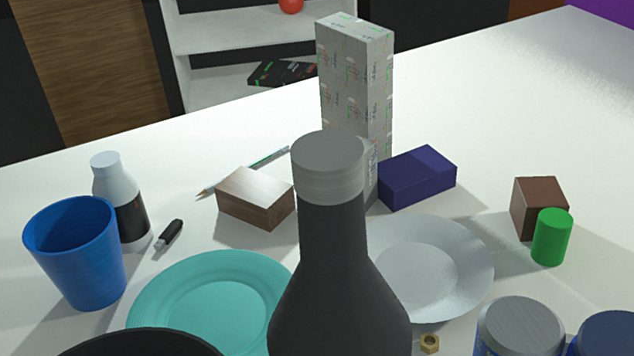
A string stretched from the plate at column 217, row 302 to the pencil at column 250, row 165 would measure 22.0 centimeters.
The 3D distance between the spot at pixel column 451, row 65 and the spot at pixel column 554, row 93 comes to 17.0 centimeters.
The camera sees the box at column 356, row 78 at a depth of 64.9 centimeters.
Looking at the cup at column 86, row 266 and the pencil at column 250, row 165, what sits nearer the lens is the cup.
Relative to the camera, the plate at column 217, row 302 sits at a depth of 56.3 centimeters.
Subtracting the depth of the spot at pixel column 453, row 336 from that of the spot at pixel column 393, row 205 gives 13.1 centimeters.
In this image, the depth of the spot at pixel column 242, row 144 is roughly 78.7 centimeters.
